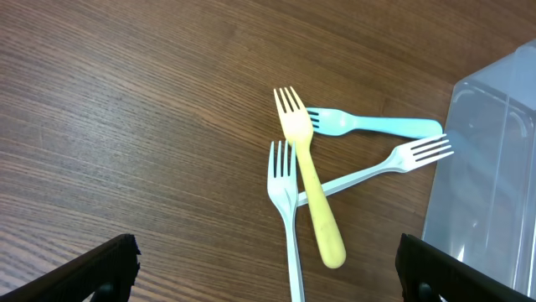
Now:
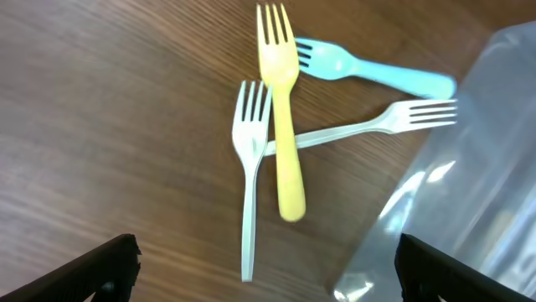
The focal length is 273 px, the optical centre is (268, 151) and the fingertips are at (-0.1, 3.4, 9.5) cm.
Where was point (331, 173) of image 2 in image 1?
[360, 216]
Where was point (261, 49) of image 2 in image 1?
[281, 117]
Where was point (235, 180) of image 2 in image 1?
[276, 233]
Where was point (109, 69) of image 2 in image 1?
[167, 150]
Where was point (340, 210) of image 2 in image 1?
[379, 253]
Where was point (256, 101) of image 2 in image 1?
[284, 159]
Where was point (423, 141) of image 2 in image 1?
[433, 175]
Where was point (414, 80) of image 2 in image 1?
[407, 126]
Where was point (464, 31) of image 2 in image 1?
[431, 86]
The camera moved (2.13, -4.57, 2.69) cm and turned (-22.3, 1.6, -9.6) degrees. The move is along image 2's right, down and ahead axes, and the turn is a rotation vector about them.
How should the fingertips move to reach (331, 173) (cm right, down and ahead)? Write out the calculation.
In image 1: (360, 216)
Lens distortion: small
Without the rotation = (360, 216) rotated by (22.3, -1.6, 9.6) degrees = (346, 122)
Parallax in y = 122 - 173 = -51 px
Pixels from centre = 122 - 151 = -29 px
Depth = (focal length * move down - pixels from centre * move ahead) / parallax = (273 * (-4.57) - (-29) * 2.69) / (-51) = (-1247.61 - (-78.01)) / (-51) = -1169.6 / (-51) = 22.9 cm
Right of the camera = (x - centre x) * depth / focal length = (331 - 268) * 22.9 / 273 = 5.3 cm
Down from the camera = (y - centre y) * depth / focal length = (173 - 151) * 22.9 / 273 = 1.8 cm
Offset = (right, down, depth) - fingertips = (5.3, 1.8, 22.9) - (-0.1, 3.4, 9.5) = (5.4, -1.6, 13.4) cm
Between the fingers? no
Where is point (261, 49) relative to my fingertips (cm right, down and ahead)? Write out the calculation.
In image 1: (281, 117)
Lens distortion: small
Without the rotation = (281, 117) rotated by (22.3, -1.6, 9.6) degrees = (291, 0)
Parallax in y = 0 - 49 = -49 px
Pixels from centre = 0 - 151 = -151 px
Depth = (focal length * move down - pixels from centre * move ahead) / parallax = (273 * (-4.57) - (-151) * 2.69) / (-49) = (-1247.61 - (-406.19)) / (-49) = -841.42 / (-49) = 17.2 cm
Right of the camera = (x - centre x) * depth / focal length = (261 - 268) * 17.2 / 273 = -0.4 cm
Down from the camera = (y - centre y) * depth / focal length = (49 - 151) * 17.2 / 273 = -6.4 cm
Offset = (right, down, depth) - fingertips = (-0.4, -6.4, 17.2) - (-0.1, 3.4, 9.5) = (-0.3, -9.8, 7.7) cm
Between the fingers? no
